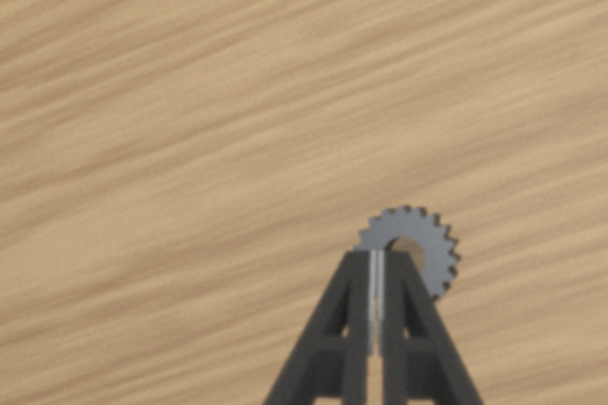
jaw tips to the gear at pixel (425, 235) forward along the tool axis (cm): 3
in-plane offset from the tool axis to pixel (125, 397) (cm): left: 7, down: 6
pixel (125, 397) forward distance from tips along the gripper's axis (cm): 4
